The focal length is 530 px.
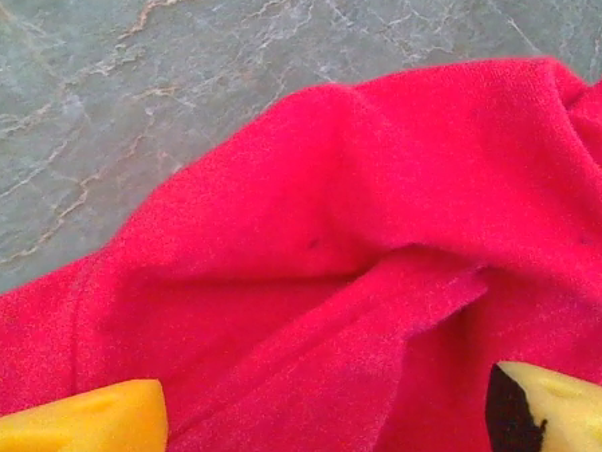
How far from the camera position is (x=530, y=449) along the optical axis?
0.250ft

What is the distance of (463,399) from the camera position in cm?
12.9

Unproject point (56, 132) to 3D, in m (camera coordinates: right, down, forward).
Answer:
(-0.061, -0.023, 0.132)

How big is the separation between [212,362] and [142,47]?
86 millimetres

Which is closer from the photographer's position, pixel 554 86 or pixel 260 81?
pixel 554 86

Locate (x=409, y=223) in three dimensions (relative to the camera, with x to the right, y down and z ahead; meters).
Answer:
(0.024, -0.001, 0.115)

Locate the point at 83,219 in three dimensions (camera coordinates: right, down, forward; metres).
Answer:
(-0.052, -0.002, 0.129)

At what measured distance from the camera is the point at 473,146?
0.121 meters

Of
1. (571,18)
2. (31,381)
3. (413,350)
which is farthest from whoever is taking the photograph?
(571,18)

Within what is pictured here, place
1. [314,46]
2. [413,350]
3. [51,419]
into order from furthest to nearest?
[314,46]
[413,350]
[51,419]

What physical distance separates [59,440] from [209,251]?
0.050 metres

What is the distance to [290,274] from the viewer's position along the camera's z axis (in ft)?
0.416

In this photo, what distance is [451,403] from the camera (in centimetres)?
12.9

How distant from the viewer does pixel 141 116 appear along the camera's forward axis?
139 mm

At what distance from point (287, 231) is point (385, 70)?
0.239 feet

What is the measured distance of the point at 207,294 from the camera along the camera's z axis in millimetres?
123

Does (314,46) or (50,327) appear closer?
(50,327)

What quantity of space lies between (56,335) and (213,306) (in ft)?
0.109

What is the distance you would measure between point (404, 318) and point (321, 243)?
0.026m

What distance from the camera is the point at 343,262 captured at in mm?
128

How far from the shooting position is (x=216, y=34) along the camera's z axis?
0.497 ft

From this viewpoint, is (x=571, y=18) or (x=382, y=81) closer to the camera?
(x=382, y=81)
